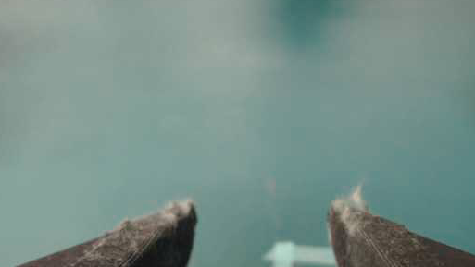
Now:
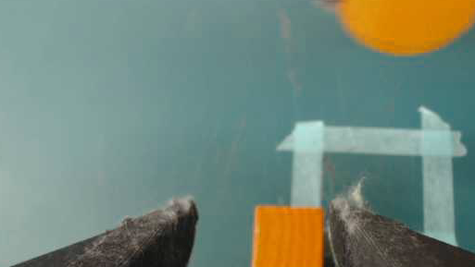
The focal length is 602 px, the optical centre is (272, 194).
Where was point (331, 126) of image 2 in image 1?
[298, 245]
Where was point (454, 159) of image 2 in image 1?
out of view
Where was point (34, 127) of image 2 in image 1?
hidden
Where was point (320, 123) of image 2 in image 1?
[291, 242]
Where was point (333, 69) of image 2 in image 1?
[301, 212]
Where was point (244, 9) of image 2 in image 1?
[246, 173]
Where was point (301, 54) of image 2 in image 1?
[281, 201]
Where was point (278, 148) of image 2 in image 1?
[263, 257]
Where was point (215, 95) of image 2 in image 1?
[225, 223]
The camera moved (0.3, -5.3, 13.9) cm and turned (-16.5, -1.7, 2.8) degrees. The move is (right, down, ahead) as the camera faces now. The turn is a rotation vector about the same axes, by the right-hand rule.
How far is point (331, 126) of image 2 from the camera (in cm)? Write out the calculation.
Same point in image 1: (298, 245)
Lens distortion: small
Corrected for the turn = (298, 245) rotated by (16.5, 1.7, -2.8) degrees = (315, 68)
Parallax in y = 68 − 126 = -58 px
Pixels from centre = 68 − 194 = -126 px
Depth = (focal length × move down − pixels from centre × move ahead) / parallax = (602 × (-5.3) − (-126) × 13.9) / (-58) = (-3190.6 − (-1751.4)) / (-58) = -1439.2 / (-58) = 24.8 cm
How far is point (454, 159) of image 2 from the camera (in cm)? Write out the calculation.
Same point in image 1: out of view, so can't triangulate
Depth ≈ 25.1 cm
